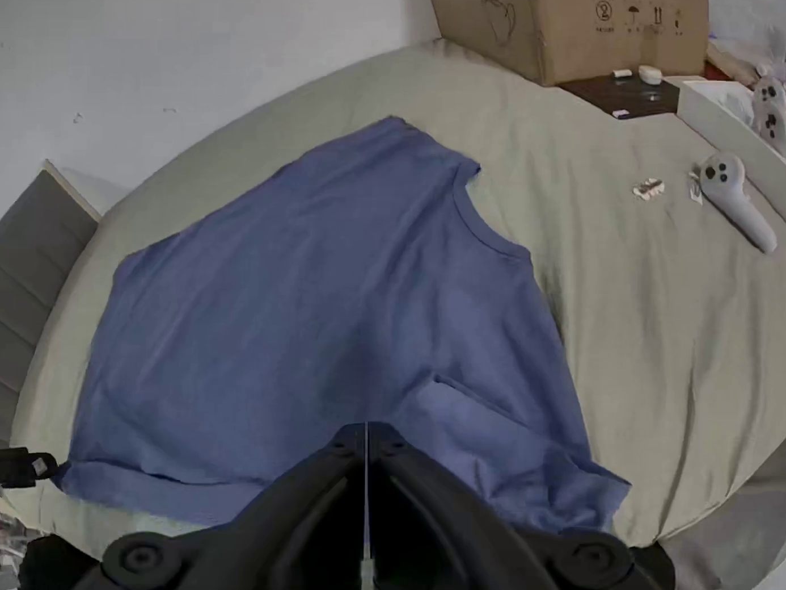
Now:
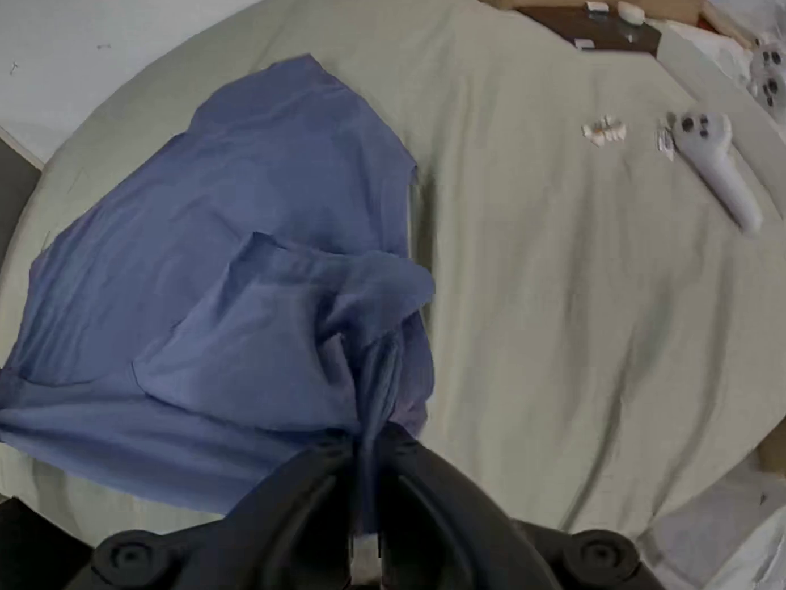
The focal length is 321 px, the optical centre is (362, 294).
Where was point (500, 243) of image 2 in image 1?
[589, 284]
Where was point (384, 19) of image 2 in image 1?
[450, 95]
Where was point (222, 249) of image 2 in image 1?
[348, 292]
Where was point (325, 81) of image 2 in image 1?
[416, 151]
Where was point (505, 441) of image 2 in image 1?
[616, 433]
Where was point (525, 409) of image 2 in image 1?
[627, 407]
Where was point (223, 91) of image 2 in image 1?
[315, 154]
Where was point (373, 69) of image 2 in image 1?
[455, 142]
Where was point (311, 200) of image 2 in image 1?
[431, 252]
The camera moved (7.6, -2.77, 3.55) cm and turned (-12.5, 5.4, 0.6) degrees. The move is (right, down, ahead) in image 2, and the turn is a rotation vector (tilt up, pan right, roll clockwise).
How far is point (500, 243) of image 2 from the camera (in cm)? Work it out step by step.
Match in image 1: (589, 284)
Lens distortion: too large to triangulate
Depth by eye ≈ 20.0 cm
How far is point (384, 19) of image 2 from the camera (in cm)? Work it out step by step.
Match in image 1: (450, 95)
Lens distortion: too large to triangulate
Depth by eye ≈ 38.5 cm
